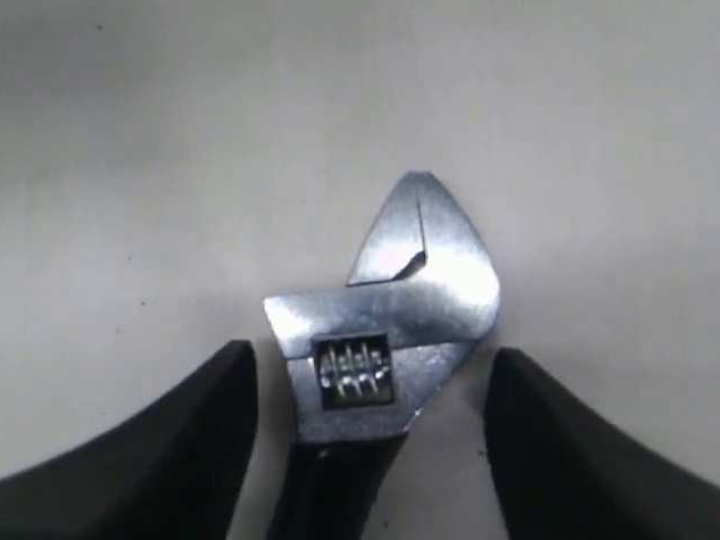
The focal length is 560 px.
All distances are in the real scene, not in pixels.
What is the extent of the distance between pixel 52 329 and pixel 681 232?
144mm

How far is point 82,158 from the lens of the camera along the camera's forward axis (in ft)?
0.452

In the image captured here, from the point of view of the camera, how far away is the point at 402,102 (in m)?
0.131

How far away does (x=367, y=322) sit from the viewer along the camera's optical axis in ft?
0.410

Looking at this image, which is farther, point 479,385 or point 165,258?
point 165,258

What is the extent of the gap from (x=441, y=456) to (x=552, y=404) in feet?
0.125

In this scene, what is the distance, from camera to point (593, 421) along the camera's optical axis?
0.088 m

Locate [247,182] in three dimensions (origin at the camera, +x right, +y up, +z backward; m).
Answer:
(-0.027, 0.021, -0.134)

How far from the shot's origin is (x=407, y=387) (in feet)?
0.406

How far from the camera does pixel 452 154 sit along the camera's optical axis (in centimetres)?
12.9

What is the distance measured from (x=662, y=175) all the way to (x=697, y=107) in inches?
0.65

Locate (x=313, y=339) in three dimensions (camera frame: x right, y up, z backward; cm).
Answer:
(-1.0, -1.5, -12.6)

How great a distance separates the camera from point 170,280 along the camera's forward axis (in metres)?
0.134

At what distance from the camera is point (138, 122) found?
137 millimetres

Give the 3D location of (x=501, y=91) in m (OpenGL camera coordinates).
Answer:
(0.033, 0.041, -0.129)

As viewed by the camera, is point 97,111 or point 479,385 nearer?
point 479,385

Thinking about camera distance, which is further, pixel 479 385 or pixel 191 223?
pixel 191 223

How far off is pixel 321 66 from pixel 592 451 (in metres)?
0.100

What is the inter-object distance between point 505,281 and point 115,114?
102 mm

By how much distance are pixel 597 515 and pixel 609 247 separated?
0.073m

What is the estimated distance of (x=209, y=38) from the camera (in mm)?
136
